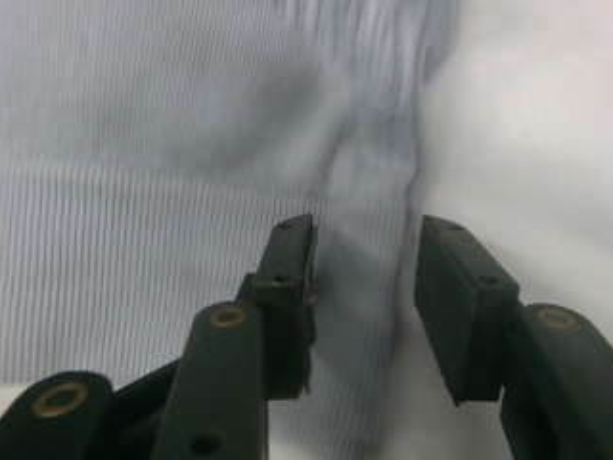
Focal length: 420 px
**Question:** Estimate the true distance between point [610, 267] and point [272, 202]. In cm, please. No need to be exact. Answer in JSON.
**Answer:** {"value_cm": 10}

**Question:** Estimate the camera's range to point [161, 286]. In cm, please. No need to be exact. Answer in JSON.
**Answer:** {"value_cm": 12}

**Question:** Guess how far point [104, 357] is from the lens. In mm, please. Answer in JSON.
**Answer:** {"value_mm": 118}

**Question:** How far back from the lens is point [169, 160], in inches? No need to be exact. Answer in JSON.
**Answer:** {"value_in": 5}

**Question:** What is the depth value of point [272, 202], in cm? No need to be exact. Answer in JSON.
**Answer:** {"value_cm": 12}

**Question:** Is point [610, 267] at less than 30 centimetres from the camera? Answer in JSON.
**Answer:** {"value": true}

